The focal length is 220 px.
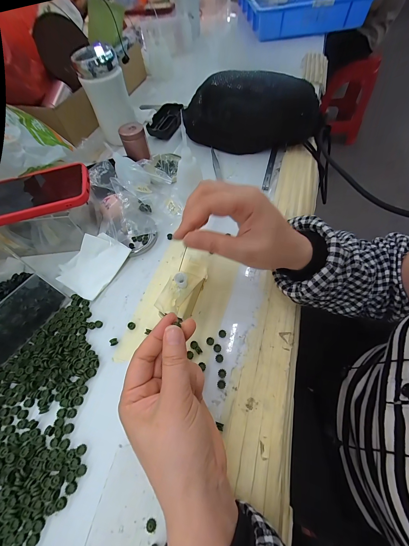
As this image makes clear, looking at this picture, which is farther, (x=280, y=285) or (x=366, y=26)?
(x=366, y=26)

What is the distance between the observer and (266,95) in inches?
14.76

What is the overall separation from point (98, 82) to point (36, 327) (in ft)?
1.339

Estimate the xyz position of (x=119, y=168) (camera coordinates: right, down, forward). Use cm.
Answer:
(-14.7, -18.0, 38.1)

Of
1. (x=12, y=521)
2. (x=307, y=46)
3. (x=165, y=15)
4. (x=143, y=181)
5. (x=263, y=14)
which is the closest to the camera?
(x=12, y=521)

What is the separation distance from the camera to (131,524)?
7.44 inches

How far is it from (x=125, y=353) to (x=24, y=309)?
0.432 ft

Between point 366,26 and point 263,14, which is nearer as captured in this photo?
point 263,14

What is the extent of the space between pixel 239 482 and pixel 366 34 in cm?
180.9

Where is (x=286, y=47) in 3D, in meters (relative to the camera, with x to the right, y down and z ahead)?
(0.300, -0.823, 0.811)

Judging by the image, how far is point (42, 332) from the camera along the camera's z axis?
0.897ft

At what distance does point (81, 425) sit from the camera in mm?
227

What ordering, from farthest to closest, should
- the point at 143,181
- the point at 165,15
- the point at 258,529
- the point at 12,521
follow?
1. the point at 165,15
2. the point at 143,181
3. the point at 12,521
4. the point at 258,529

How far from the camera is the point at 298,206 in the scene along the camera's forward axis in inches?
13.91

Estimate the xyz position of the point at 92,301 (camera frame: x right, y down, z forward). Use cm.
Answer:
(-15.0, 3.8, 29.5)

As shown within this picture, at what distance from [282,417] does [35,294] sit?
0.321 metres

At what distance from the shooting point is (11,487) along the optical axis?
198mm

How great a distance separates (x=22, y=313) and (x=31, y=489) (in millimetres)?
169

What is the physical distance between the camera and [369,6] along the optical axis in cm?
75.0

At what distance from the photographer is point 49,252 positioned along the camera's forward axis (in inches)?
13.51

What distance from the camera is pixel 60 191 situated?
0.548 m

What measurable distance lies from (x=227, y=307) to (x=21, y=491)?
258mm

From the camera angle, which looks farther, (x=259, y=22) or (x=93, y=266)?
(x=259, y=22)
